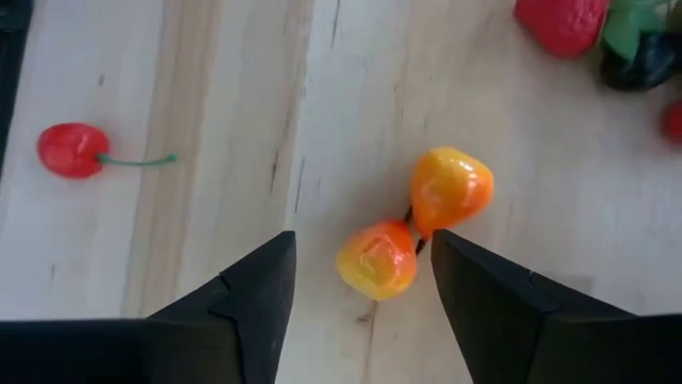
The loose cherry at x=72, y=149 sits 14.6 centimeters from the camera.
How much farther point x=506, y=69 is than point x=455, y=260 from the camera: 6.6 centimeters.
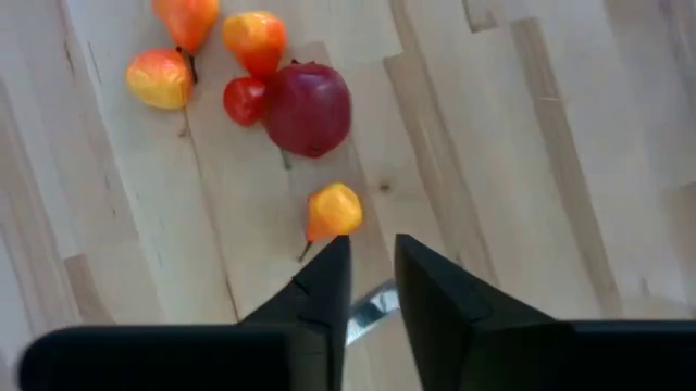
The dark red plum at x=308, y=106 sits 16.5 centimeters from the camera.
